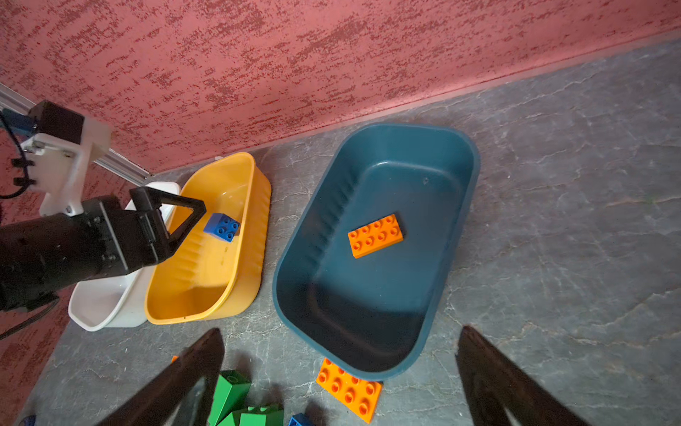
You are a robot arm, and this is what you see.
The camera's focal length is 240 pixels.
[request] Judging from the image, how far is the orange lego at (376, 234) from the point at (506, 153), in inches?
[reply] 7.1
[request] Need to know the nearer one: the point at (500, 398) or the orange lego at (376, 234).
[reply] point at (500, 398)
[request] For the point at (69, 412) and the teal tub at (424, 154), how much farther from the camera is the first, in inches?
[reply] 3.4
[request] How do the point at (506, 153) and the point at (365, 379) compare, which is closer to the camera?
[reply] point at (365, 379)
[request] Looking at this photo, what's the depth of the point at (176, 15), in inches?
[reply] 12.9
